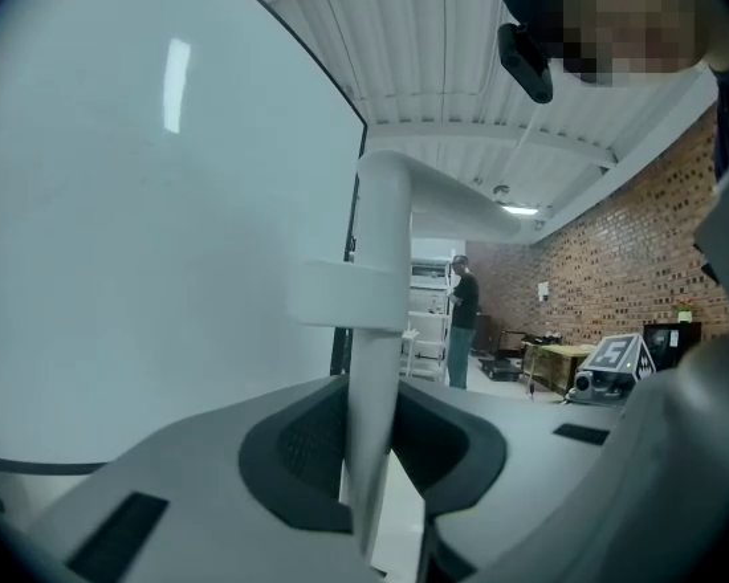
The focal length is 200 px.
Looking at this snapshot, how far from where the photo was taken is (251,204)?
0.293 metres

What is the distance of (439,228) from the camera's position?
351.0 centimetres

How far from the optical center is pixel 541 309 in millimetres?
2856

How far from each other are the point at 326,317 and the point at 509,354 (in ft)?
12.538

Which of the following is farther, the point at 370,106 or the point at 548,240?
the point at 548,240

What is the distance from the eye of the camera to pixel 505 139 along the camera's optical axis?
135.8cm

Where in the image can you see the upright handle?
[381, 268]

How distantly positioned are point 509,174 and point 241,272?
125.07 inches

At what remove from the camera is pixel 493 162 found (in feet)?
6.308

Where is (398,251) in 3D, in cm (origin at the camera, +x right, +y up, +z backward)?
(1.5, 1.8, -8.7)

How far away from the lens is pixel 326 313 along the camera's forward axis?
0.070 meters

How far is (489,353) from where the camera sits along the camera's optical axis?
4668 millimetres

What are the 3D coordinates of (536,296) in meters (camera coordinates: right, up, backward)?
(3.169, -0.163, -3.043)

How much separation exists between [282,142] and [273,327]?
37.1 centimetres

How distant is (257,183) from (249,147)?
6.7 centimetres

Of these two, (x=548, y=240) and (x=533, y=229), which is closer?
(x=548, y=240)

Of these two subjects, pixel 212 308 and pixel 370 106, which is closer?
pixel 212 308

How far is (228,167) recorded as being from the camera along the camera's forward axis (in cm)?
24.4
